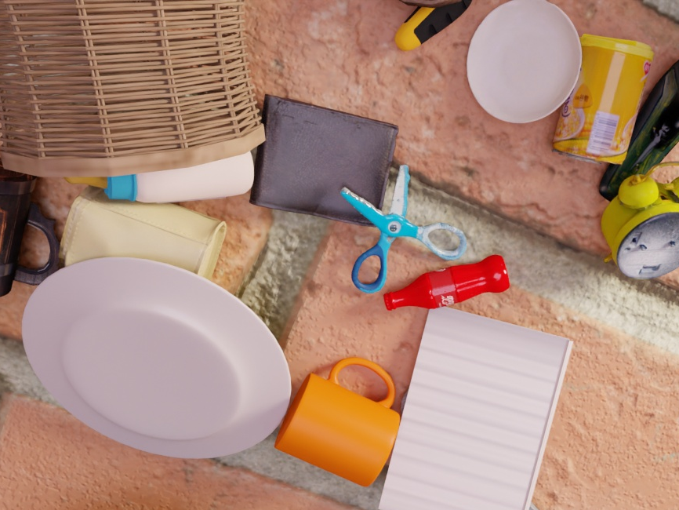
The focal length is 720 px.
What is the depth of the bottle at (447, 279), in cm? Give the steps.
Opposite edges: (384, 303), (507, 270)
Physical span ≈ 12.1 cm
Apparent span = √((507 - 384)² + (303 - 270)²) = 127 px
Depth = focal length × physical span / apparent span = 720 × 12.1 / 127 = 68.6 cm
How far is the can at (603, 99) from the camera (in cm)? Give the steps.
Opposite edges: (618, 38), (584, 159)
Physical span ≈ 11.1 cm
Apparent span = √((618 - 584)² + (159 - 38)²) = 126 px
Depth = focal length × physical span / apparent span = 720 × 11.1 / 126 = 63.4 cm
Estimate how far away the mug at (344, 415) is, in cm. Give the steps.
Opposite edges: (372, 361), (325, 470)
Physical span ≈ 11.5 cm
Apparent span = √((372 - 325)² + (470 - 361)²) = 119 px
Depth = focal length × physical span / apparent span = 720 × 11.5 / 119 = 69.6 cm
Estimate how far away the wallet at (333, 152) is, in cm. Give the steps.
Opposite edges: (257, 149), (388, 174)
Physical span ≈ 12.0 cm
Apparent span = √((388 - 257)² + (174 - 149)²) = 133 px
Depth = focal length × physical span / apparent span = 720 × 12.0 / 133 = 65.0 cm
